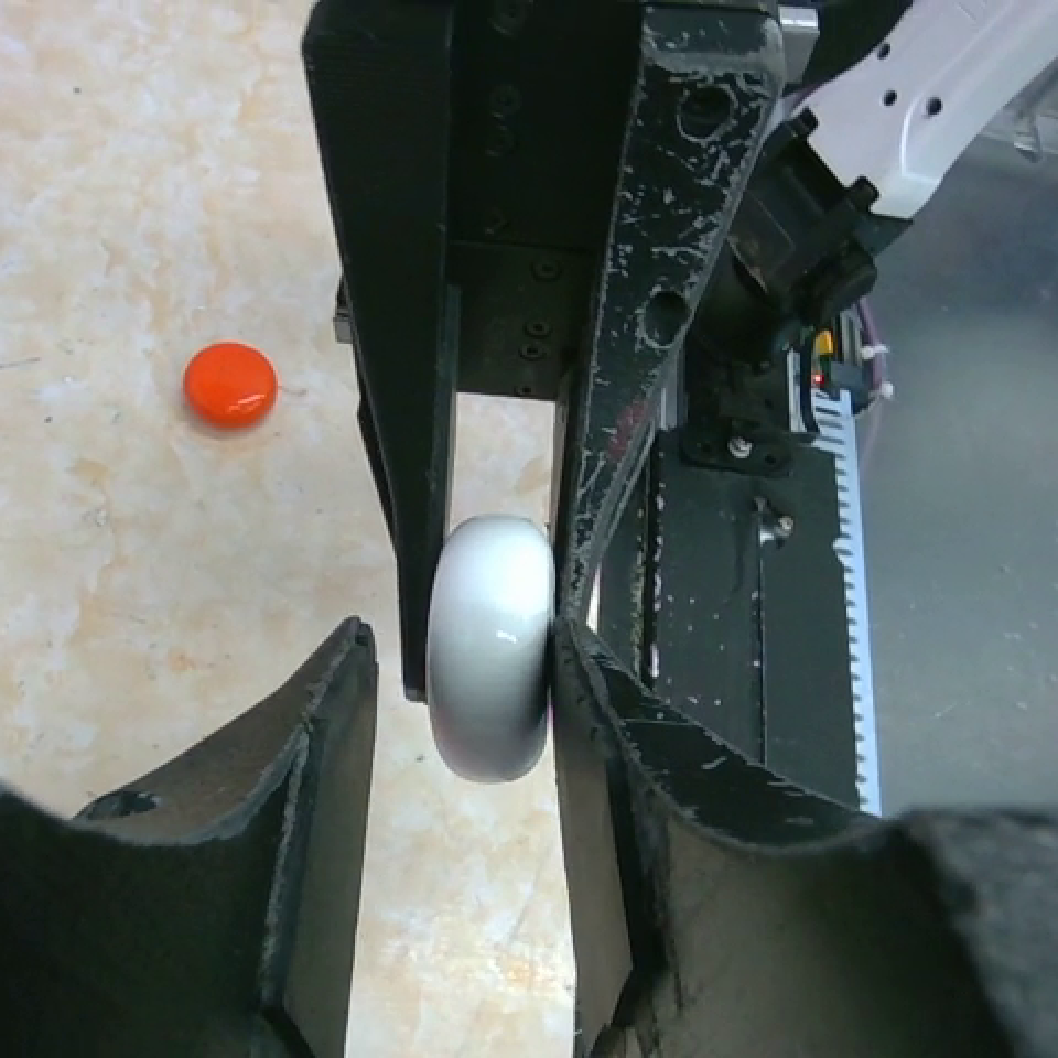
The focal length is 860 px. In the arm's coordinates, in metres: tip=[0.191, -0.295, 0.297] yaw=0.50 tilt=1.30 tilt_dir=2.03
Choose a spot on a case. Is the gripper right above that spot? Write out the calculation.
Case: at (490, 651)
Going straight down, the gripper lands at: (466, 641)
Gap right in the picture ≈ 0.004 m
Gap up in the picture ≈ -0.001 m
Picture right, in the arm's axes = (cos(yaw), sin(yaw)) = (cos(0.50), sin(0.50)) = (0.878, 0.479)
Picture up, in the arm's axes = (-sin(yaw), cos(yaw)) = (-0.479, 0.878)
Move = gap right × picture right + gap up × picture up = 0.004 × (0.878, 0.479) + (-0.001) × (-0.479, 0.878) = (0.004, 0.001) m
Target = tip + move = (0.191, -0.295) + (0.004, 0.001) = (0.195, -0.294) m
Length of the move = √(0.004² + 0.001²) = 0.004 m
Lined up (within 0.02 m)? 0.004 < 0.02, so yes
